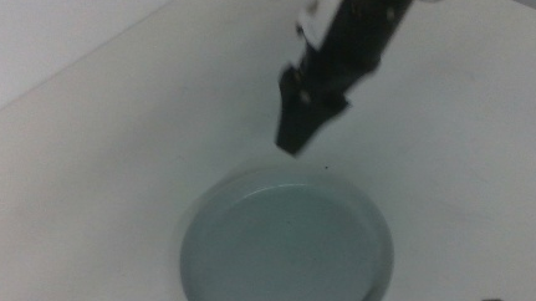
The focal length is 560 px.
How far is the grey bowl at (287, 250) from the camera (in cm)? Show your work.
Physical span ≈ 19.1 cm
Edge pixels: (180, 261), (392, 261)
Apparent span = 392 - 180 = 212 px
Depth = focal length × physical span / apparent span = 560 × 19.1 / 212 = 50.5 cm
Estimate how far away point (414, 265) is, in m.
0.511
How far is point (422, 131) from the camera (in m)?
0.611
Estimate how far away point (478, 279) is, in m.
0.498
